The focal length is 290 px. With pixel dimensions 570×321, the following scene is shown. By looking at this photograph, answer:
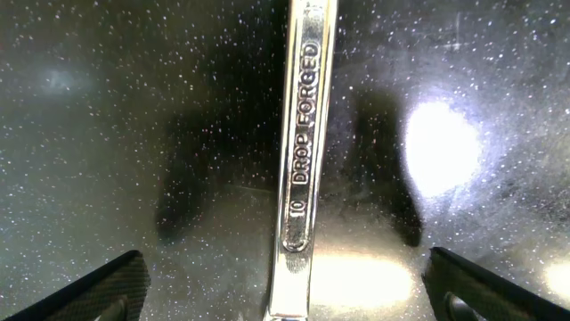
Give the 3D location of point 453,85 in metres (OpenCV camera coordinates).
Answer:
(0.051, -0.022, 0.083)

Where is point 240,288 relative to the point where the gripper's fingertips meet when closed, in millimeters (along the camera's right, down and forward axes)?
(-16, 15, 19)

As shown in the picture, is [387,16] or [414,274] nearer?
[387,16]

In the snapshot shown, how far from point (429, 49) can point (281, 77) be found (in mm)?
42

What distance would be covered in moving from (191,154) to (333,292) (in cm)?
7.7

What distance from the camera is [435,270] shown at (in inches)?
3.47

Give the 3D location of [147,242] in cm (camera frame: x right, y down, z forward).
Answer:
(-4.9, 3.0, 10.8)

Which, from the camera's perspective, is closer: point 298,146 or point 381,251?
point 298,146

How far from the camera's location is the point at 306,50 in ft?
0.235

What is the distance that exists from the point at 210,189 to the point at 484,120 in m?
0.089

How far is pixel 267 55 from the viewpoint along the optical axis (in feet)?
0.268

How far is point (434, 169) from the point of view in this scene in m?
0.093

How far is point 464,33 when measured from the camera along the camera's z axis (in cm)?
7.8

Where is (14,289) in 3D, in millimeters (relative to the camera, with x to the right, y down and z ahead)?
(-109, 53, 118)

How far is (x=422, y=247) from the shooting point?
0.105 meters

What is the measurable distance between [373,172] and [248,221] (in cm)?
4.6

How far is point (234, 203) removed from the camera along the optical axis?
0.329 ft

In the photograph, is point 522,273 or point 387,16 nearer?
point 387,16

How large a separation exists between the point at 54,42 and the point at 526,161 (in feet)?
0.483

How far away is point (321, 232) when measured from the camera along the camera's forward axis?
0.341 ft

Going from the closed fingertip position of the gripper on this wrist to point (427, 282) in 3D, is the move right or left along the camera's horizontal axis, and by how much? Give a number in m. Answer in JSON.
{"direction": "right", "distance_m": 0.049}

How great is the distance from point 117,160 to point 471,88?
0.112 m

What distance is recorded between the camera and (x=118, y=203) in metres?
0.101

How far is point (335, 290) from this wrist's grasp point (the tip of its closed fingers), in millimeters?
32

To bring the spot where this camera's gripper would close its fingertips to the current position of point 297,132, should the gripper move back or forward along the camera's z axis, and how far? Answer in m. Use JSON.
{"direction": "back", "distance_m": 0.019}
